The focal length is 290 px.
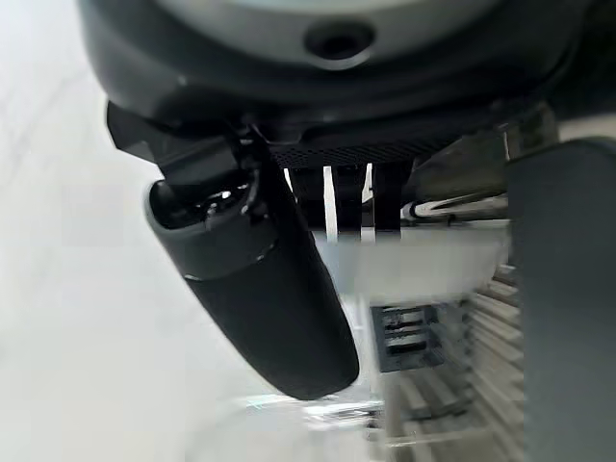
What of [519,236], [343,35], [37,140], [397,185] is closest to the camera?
[343,35]

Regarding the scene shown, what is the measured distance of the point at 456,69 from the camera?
4.5 cm

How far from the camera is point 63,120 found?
19.97 inches

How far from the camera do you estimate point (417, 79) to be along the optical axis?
0.04 m

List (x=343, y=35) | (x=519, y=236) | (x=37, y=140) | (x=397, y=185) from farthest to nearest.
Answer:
(x=37, y=140) > (x=397, y=185) > (x=519, y=236) > (x=343, y=35)

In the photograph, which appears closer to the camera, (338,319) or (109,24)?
(109,24)

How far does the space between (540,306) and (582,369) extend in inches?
0.55

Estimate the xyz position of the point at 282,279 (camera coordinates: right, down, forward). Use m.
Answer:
(-0.005, 0.008, 0.063)

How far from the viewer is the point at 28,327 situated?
0.52 m

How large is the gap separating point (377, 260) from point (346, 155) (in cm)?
6.5

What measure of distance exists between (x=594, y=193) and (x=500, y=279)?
0.519ft

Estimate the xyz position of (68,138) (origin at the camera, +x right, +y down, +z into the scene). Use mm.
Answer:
(-421, -183, 509)

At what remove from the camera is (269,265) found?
61 mm

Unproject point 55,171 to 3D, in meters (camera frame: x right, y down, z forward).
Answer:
(-0.448, -0.124, 0.513)

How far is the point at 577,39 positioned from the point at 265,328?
0.08 meters

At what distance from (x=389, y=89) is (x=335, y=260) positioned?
0.320 ft

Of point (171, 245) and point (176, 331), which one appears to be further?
point (176, 331)

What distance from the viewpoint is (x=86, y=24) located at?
0.04 m

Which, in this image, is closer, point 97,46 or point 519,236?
point 97,46

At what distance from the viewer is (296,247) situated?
0.209 feet

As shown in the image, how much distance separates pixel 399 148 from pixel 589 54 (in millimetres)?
36

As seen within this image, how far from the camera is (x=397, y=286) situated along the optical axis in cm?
14.1

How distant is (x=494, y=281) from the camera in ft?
0.62
